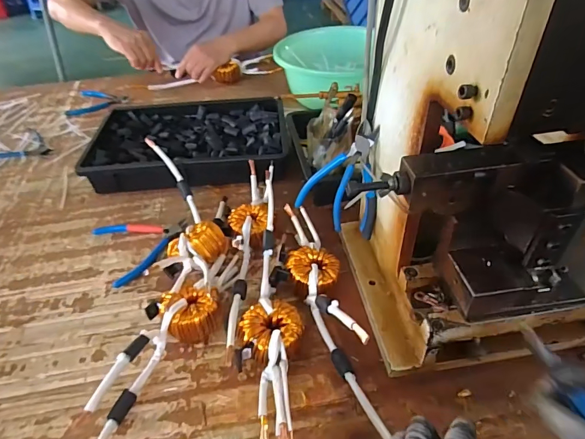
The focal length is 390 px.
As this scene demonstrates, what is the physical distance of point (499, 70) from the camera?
23.4 cm

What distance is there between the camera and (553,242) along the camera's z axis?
1.020 ft

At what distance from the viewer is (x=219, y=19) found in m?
1.26

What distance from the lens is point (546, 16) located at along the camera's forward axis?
0.21 metres

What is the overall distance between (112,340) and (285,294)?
8.84 inches

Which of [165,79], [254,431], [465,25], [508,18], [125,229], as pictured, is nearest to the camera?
[508,18]

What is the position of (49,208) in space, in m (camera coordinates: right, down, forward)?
(-0.435, -0.019, 0.701)

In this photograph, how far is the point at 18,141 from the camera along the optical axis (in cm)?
89.8

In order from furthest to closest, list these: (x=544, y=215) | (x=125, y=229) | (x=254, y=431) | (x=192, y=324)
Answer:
(x=125, y=229)
(x=192, y=324)
(x=254, y=431)
(x=544, y=215)

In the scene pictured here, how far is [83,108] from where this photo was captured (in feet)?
3.36

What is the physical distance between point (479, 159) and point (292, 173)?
463 millimetres

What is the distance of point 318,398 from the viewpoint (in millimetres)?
426

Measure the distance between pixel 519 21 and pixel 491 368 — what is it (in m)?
0.37

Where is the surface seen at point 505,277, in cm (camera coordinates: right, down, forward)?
(20.8, 5.7, 38.3)

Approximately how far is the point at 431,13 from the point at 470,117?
0.323 ft

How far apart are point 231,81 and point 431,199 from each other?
892 mm

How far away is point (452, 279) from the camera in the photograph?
1.330 ft

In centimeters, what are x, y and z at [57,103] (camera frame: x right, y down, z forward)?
(-62.7, -30.9, 104.3)

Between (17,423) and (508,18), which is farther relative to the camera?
(17,423)

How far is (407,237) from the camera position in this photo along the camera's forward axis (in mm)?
435

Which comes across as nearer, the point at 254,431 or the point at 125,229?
the point at 254,431

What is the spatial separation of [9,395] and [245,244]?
32.2cm

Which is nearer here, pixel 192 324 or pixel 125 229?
pixel 192 324
